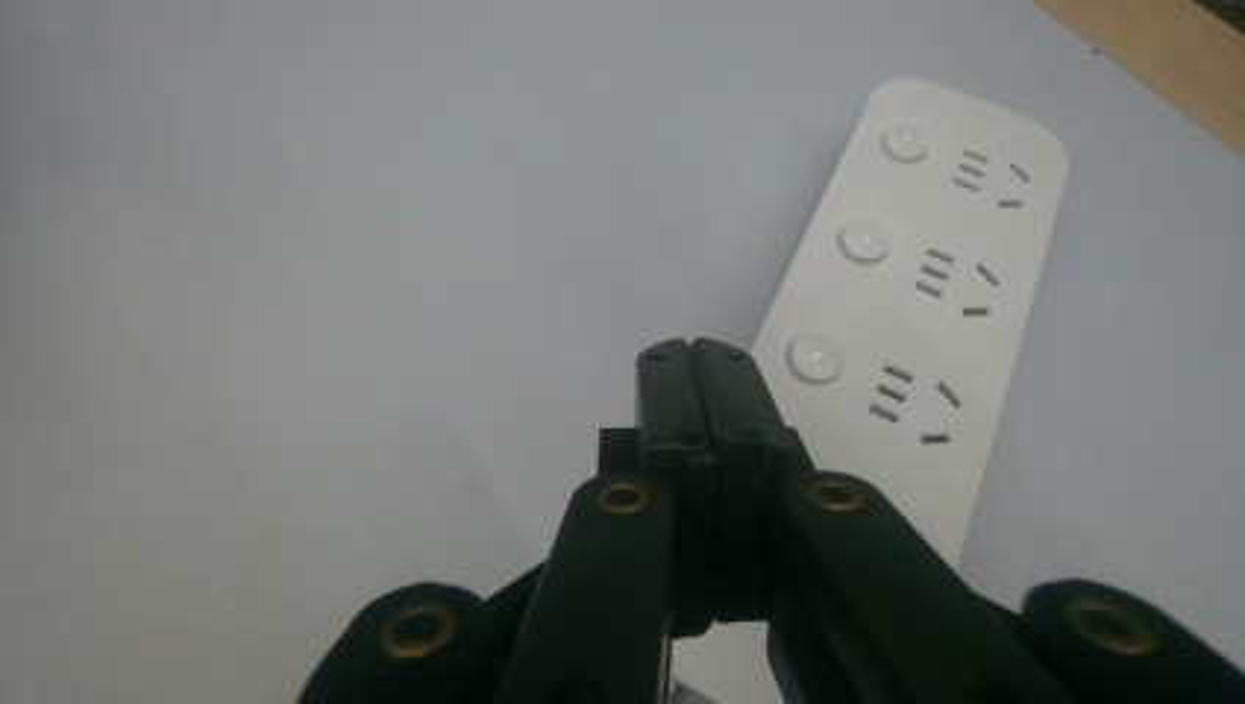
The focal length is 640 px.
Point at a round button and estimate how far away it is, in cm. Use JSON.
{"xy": [814, 356], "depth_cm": 16.9}
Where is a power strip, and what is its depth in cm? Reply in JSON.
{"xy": [888, 341], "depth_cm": 17.3}
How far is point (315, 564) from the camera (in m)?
0.18
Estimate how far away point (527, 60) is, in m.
0.25
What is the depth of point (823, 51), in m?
0.26
